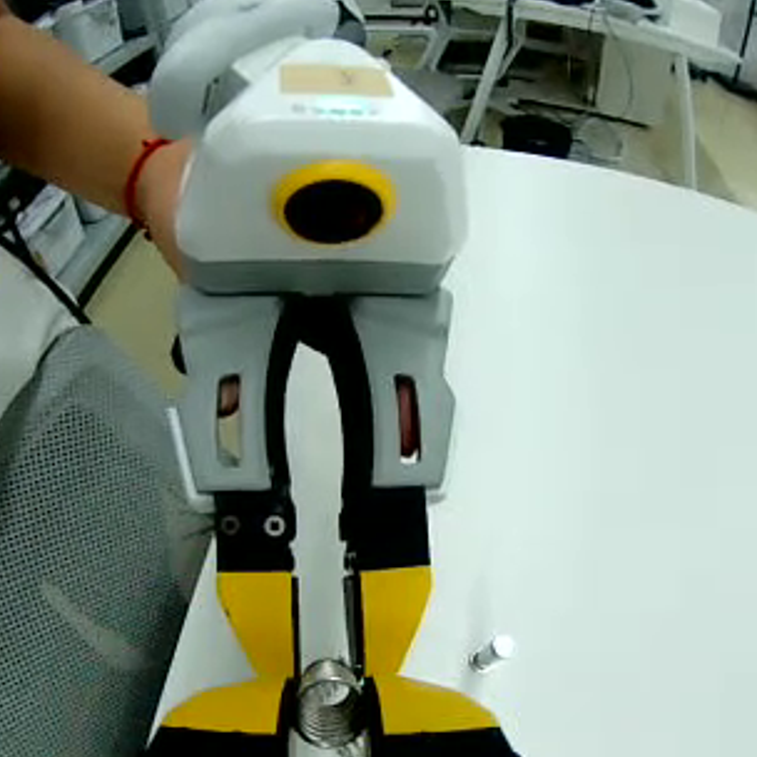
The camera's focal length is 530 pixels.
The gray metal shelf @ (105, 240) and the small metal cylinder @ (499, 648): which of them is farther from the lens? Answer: The gray metal shelf.
